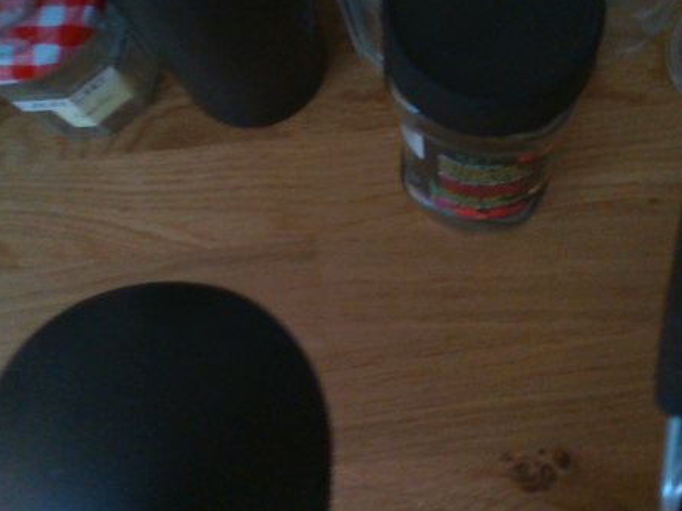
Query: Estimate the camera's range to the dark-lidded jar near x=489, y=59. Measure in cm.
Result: It's 27.1 centimetres away.
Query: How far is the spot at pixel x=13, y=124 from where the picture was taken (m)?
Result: 0.456 metres.
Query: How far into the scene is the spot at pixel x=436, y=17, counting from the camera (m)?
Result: The camera is 0.274 metres from the spot at pixel x=436, y=17.
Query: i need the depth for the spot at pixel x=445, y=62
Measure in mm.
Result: It's about 271 millimetres away.
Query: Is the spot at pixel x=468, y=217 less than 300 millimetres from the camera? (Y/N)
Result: N
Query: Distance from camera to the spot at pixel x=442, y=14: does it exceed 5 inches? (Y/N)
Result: Y
